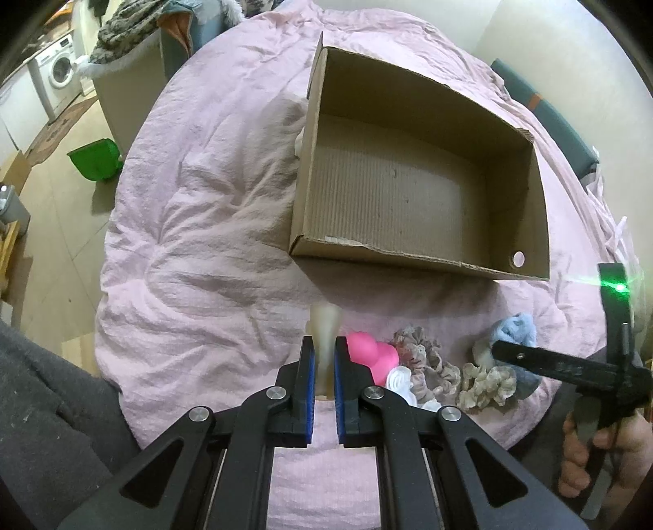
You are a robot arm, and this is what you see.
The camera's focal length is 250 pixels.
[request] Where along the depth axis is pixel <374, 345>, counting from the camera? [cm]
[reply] Approx. 19.1 cm
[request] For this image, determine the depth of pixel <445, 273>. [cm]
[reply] Approx. 26.6 cm
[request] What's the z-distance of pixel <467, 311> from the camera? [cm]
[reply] Approx. 25.2 cm
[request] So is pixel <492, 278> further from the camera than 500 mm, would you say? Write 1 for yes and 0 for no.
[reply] 0
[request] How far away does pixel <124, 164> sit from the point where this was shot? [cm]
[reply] Approx. 21.8 cm
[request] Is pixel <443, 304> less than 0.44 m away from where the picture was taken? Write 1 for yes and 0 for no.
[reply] 1
